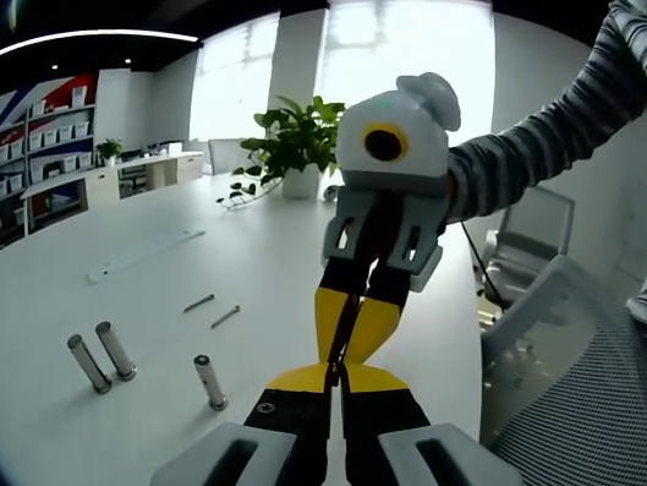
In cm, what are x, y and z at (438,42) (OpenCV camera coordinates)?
(110.0, -197.7, 178.3)

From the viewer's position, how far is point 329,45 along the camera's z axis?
2.259 meters

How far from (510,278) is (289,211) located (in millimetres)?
1131

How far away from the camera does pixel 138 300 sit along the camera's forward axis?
0.305 m

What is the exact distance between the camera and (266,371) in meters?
0.237

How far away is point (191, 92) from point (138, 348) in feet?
15.225

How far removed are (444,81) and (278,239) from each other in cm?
46.5

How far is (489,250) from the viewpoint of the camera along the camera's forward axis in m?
1.074

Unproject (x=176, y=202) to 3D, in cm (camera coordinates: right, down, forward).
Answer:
(-50.1, -14.0, 77.8)

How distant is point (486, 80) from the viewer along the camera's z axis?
171.5cm

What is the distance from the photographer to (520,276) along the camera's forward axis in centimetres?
107.7

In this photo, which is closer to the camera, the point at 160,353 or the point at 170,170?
the point at 160,353

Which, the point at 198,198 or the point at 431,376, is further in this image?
the point at 198,198

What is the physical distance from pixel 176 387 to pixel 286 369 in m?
0.118

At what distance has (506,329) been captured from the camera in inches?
10.61

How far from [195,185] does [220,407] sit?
1.048 metres

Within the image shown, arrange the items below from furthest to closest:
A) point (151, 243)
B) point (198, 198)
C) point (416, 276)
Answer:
point (198, 198)
point (151, 243)
point (416, 276)

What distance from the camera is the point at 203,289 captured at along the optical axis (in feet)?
1.170

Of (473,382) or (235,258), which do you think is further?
(235,258)

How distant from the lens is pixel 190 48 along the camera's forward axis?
10.373ft

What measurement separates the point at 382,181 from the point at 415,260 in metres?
0.059

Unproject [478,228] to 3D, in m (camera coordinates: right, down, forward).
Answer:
(1.449, -0.147, 2.117)

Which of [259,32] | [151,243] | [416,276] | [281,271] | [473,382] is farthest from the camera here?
[259,32]
